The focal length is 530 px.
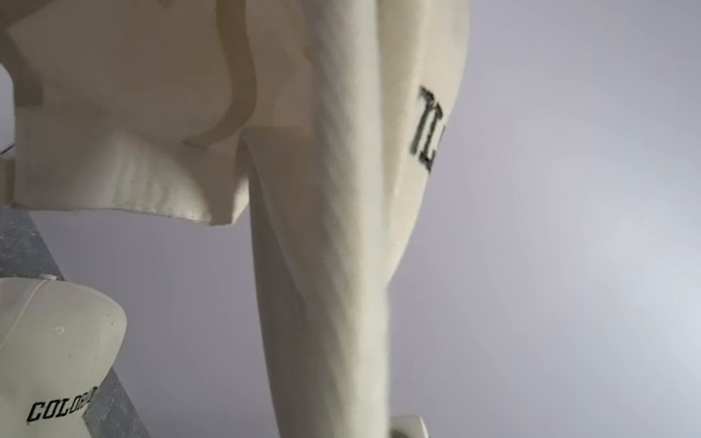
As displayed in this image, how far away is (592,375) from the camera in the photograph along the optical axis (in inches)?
26.97

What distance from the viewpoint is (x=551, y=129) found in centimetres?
67.9

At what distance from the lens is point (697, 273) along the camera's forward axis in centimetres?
67.7

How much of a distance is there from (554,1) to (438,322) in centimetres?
41.5

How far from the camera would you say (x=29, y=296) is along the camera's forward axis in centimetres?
42.8

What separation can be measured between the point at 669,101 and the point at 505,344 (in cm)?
35.7

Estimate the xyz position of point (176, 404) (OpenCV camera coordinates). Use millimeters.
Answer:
(-207, 204, 658)

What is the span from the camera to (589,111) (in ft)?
2.22

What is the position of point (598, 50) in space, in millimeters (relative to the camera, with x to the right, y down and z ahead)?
(320, -206, 675)

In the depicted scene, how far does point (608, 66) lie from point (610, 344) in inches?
12.91

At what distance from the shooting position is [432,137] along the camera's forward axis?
88 millimetres

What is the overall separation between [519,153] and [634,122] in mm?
150

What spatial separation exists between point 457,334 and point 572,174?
240 mm

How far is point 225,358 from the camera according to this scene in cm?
66.5

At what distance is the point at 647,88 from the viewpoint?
2.213ft

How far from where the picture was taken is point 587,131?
0.68m

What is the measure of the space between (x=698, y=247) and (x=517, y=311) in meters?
0.24

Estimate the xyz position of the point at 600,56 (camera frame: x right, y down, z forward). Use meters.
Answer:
(0.322, -0.198, 0.675)
